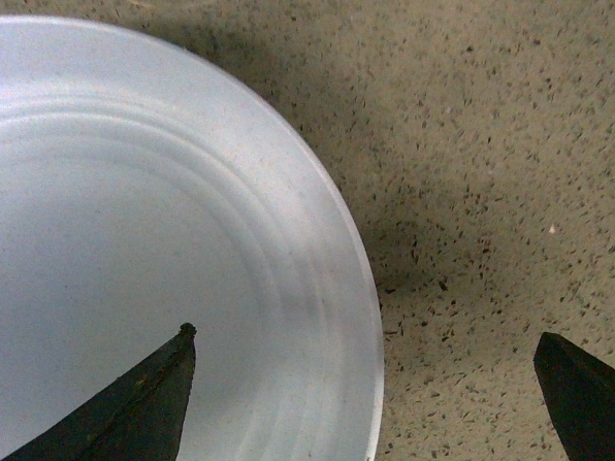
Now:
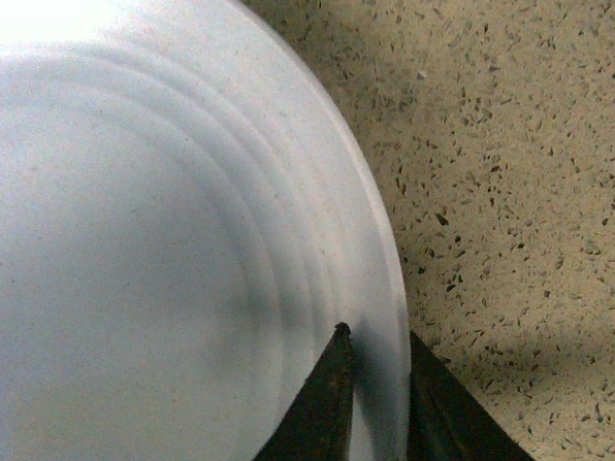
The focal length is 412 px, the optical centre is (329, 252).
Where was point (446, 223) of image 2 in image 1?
[445, 289]
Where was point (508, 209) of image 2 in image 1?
[492, 283]
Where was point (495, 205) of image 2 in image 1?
[483, 279]
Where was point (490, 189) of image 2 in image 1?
[481, 266]
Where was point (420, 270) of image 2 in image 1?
[423, 323]
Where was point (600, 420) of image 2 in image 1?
[543, 447]
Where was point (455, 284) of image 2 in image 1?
[448, 336]
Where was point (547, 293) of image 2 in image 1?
[515, 349]
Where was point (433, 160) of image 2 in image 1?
[441, 239]
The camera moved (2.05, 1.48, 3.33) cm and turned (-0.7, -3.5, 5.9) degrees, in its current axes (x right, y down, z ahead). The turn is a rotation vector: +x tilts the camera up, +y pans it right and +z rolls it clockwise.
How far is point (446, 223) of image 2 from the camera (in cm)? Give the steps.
Same point in image 1: (445, 289)
Lens distortion: small
Corrected for the turn = (445, 289) rotated by (0.7, 3.5, -5.9) degrees = (476, 271)
Parallax in y = 271 - 223 = 48 px
Pixels from centre = 271 - 252 = 19 px
Depth = (focal length * move down - pixels from centre * move ahead) / parallax = (412 * 1.48 - 19 * 3.33) / 48 = (609.76 - 63.27) / 48 = 546.49 / 48 = 11.4 cm
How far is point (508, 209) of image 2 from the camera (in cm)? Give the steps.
Same point in image 1: (492, 283)
Lens distortion: small
Corrected for the turn = (492, 283) rotated by (0.7, 3.5, -5.9) degrees = (524, 260)
Parallax in y = 260 - 209 = 51 px
Pixels from centre = 260 - 252 = 8 px
Depth = (focal length * move down - pixels from centre * move ahead) / parallax = (412 * 1.48 - 8 * 3.33) / 51 = (609.76 - 26.64) / 51 = 583.12 / 51 = 11.4 cm
